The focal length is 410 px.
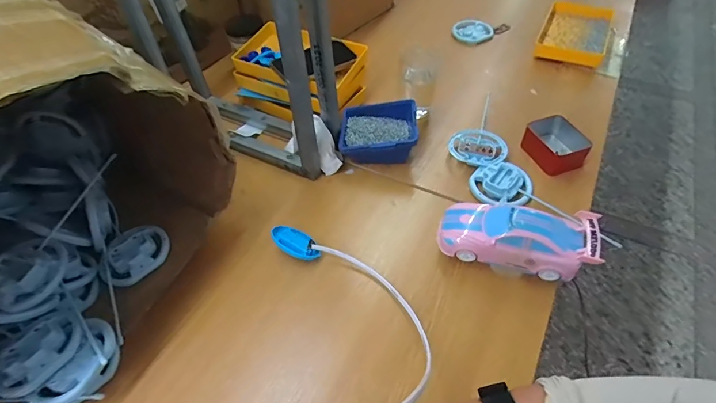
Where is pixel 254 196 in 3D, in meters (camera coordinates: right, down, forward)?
(-0.182, -0.009, 0.713)

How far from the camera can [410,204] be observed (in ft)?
2.24

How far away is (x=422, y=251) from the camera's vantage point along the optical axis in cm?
62.3

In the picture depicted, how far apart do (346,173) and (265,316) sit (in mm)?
286

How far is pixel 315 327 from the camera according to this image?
1.859ft

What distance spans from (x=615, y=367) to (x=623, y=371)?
0.82 inches

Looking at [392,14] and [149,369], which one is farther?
[392,14]

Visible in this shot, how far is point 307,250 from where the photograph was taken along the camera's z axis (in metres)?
0.61

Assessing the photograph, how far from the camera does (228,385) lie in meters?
0.53

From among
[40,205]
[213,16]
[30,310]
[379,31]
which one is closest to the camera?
[30,310]

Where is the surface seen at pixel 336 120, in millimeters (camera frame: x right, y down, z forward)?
(-37, -141, 705)

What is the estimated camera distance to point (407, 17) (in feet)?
3.40

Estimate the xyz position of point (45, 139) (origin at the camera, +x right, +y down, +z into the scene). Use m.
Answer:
(-0.504, -0.100, 0.655)

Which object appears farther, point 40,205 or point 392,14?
point 392,14

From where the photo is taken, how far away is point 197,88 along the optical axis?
0.82 meters

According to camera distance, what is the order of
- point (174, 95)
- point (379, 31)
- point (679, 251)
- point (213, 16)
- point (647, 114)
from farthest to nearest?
point (647, 114)
point (679, 251)
point (379, 31)
point (213, 16)
point (174, 95)

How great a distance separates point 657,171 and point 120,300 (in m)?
1.63

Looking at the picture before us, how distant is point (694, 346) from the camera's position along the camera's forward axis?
3.756 feet

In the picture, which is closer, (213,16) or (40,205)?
(40,205)

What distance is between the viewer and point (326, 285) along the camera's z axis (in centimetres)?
60.5

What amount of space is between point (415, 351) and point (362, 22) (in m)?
0.84

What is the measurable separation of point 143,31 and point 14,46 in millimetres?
338

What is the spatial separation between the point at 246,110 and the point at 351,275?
16.53 inches
